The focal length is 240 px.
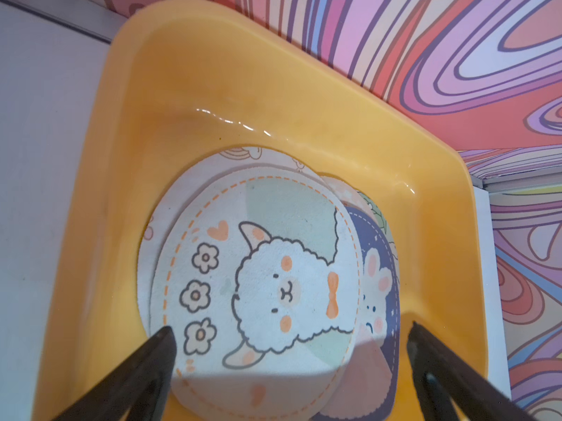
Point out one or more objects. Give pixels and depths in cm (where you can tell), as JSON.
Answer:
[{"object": "pale round alpaca-print coaster", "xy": [261, 277], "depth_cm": 17.6}, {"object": "shallow yellow plastic storage box", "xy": [177, 91]}]

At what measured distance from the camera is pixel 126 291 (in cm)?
14.0

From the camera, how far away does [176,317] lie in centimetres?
14.6

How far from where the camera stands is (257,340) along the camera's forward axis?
16.9cm

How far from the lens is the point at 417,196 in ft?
1.054

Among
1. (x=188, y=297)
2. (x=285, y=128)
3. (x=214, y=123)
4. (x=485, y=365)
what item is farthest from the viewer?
(x=485, y=365)

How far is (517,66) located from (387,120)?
146 mm

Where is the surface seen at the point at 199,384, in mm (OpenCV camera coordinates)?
(-50, 101, 149)

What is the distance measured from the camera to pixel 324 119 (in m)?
0.200

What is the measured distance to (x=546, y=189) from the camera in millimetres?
481

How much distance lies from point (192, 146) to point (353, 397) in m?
0.229

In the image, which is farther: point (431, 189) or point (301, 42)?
point (431, 189)

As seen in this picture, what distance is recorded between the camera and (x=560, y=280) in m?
0.457

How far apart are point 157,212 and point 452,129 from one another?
385 millimetres

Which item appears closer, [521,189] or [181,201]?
[181,201]

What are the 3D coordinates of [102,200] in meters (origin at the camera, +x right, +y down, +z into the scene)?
(-0.076, -0.004, 0.103)

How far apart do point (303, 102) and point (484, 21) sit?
153 mm

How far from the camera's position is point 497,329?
459mm
